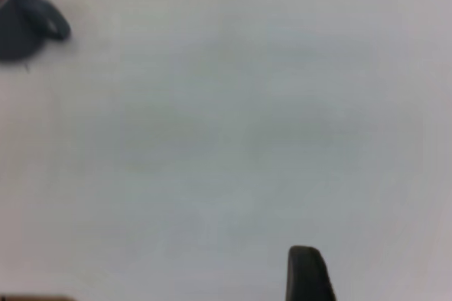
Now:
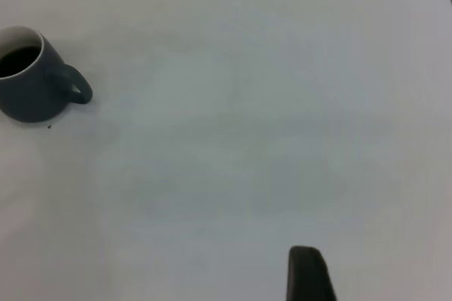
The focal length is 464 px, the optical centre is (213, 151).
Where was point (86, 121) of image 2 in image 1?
[65, 61]
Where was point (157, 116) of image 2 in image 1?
[142, 56]
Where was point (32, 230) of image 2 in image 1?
[14, 177]
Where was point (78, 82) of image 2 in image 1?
[54, 17]
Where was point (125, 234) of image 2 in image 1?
[111, 181]
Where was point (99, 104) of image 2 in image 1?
[79, 41]
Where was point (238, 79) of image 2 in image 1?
[228, 15]
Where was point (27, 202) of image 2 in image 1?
[7, 147]
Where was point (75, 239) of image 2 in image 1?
[60, 186]
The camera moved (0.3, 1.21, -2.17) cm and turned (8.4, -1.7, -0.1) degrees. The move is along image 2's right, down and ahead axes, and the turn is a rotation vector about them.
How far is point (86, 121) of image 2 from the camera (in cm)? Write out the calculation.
Match in image 1: (65, 61)
Lens distortion: small
Corrected for the turn = (65, 61) rotated by (-8.4, 1.7, 0.1) degrees = (83, 130)
Parallax in y = 130 - 121 = 9 px, too small to triangulate
Estimated depth ~ 55.8 cm
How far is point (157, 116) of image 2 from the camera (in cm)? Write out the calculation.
Match in image 1: (142, 56)
Lens distortion: small
Corrected for the turn = (142, 56) rotated by (-8.4, 1.7, 0.1) degrees = (157, 125)
Parallax in y = 125 - 116 = 9 px, too small to triangulate
Estimated depth ~ 55.8 cm
